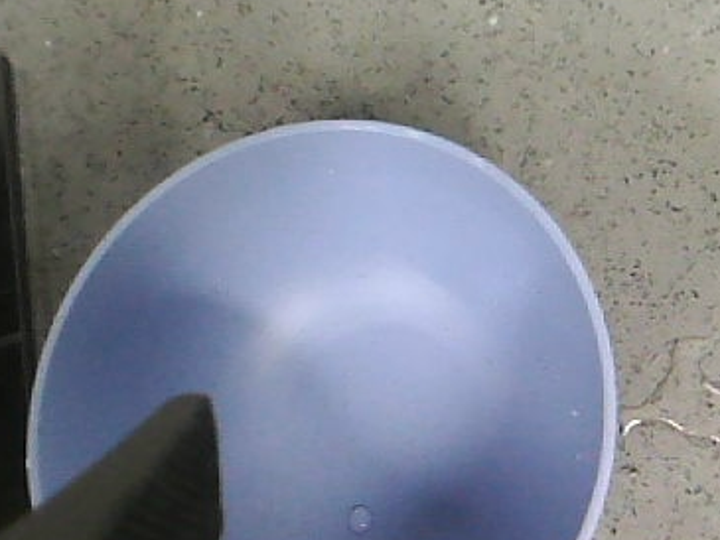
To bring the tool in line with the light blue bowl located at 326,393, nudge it left.
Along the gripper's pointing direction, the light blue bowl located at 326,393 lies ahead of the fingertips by 0.170 metres.
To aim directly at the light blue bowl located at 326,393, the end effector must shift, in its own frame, down.
